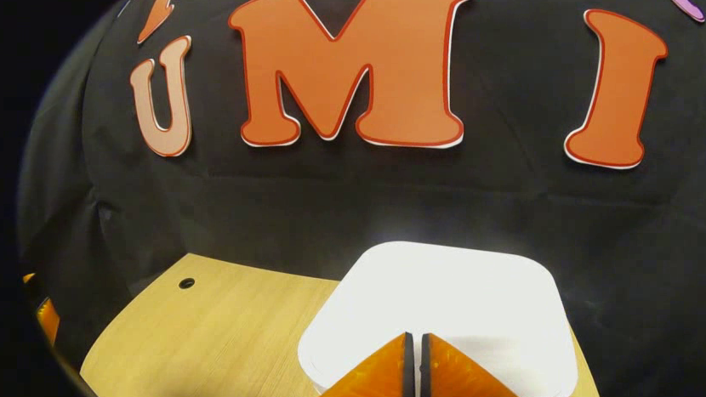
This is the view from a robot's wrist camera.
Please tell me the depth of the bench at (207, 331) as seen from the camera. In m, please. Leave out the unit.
0.498
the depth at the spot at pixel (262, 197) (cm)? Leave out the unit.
51.5
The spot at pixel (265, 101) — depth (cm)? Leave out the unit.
38.9
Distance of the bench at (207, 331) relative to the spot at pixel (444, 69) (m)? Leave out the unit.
0.729
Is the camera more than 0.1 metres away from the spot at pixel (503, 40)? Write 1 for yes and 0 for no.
1
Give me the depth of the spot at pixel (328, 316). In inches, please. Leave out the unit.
7.6
